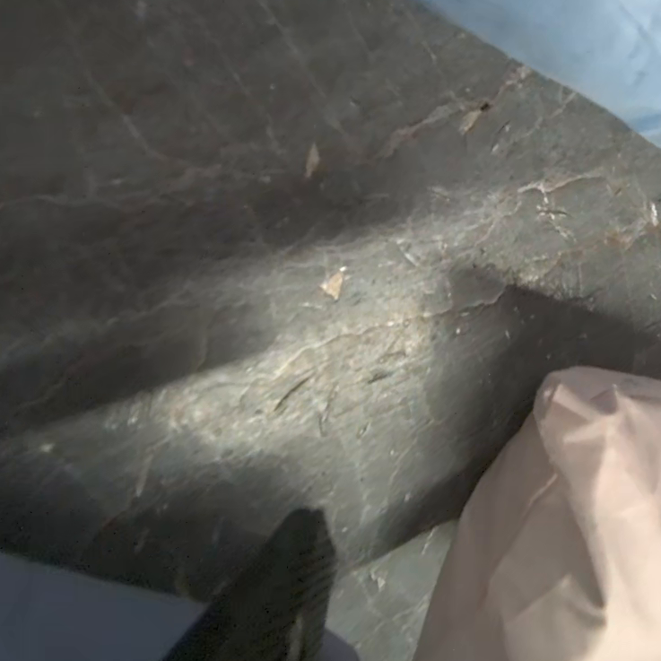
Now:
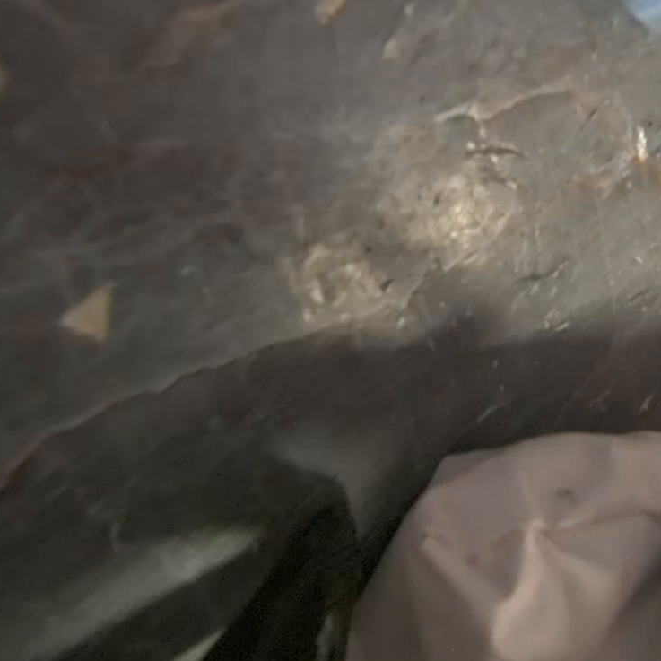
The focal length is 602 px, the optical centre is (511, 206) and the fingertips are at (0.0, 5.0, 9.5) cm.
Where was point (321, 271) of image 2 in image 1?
[449, 275]
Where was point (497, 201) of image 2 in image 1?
[553, 244]
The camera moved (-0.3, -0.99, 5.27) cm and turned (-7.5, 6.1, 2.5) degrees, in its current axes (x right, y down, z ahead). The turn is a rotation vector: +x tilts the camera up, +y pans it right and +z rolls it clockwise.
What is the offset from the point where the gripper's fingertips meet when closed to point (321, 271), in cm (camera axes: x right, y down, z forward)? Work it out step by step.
Match in image 1: (449, 275)
Lens distortion: small
Without the rotation = (449, 275) rotated by (7.5, -6.1, -2.5) degrees = (385, 200)
Disparity in y = 200 - 271 = -71 px
Pixels from centre = 200 - 206 = -6 px
Depth = (focal length × move down - pixels from centre × move ahead) / disparity = (602 × (-0.99) - (-6) × 5.27) / (-71) = (-595.98 - (-31.62)) / (-71) = -564.36 / (-71) = 7.9 cm
Right of the camera = (x - centre x) × depth / focal length = (321 - 511) × 7.9 / 602 = -2.5 cm
Down from the camera = (y - centre y) × depth / focal length = (271 - 206) × 7.9 / 602 = 0.9 cm
From the fingertips = (right, down, depth) - fingertips = (-2.5, 0.9, 7.9) - (0.0, 5.0, 9.5) = (-2.5, -4.1, -1.6) cm
Between the fingers? no
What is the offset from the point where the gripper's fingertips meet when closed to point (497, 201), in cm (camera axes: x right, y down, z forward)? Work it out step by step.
Match in image 1: (553, 244)
Lens distortion: small, but non-square pixels can throw off triangulation
Depth ≈ 9.2 cm
Right of the camera = (x - centre x) × depth / focal length = (497 - 511) × 9.2 / 602 = -0.2 cm
Down from the camera = (y - centre y) × depth / focal length = (201 - 206) × 9.2 / 602 = -0.1 cm
From the fingertips = (right, down, depth) - fingertips = (-0.2, -0.1, 9.2) - (0.0, 5.0, 9.5) = (-0.2, -5.1, -0.3) cm
Between the fingers? no
